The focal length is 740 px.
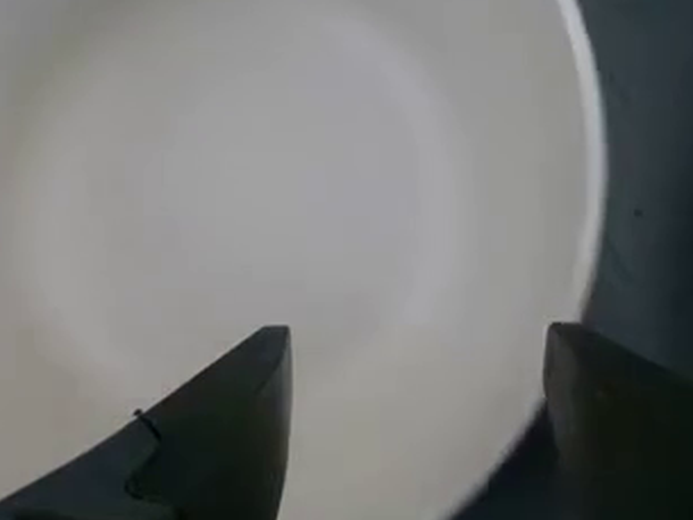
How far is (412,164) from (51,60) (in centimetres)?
9.5

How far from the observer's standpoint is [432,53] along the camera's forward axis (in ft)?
0.535

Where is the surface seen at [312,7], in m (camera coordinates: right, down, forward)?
(-0.008, -0.061, 0.175)

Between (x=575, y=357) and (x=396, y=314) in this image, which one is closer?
(x=575, y=357)

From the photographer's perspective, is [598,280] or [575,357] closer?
[575,357]

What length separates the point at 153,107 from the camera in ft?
0.623

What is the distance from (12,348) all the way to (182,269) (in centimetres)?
4.5

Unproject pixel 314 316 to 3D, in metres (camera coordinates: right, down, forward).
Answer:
(-0.008, 0.014, 0.181)

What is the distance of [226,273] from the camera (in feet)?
0.610

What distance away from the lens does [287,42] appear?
18.1cm

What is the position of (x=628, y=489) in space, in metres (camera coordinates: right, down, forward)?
(0.031, 0.025, 0.081)

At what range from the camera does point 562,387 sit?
99 mm

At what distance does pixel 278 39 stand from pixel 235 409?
0.127 meters

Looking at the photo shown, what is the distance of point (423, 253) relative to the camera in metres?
0.174

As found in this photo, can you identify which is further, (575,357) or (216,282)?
(216,282)

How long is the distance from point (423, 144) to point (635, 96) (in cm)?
5.8

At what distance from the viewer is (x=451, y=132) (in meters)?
0.168

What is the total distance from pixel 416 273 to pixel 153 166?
7.4cm

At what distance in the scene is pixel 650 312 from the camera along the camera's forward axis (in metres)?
0.180

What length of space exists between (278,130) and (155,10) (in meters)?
0.044

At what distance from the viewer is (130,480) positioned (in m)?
0.062
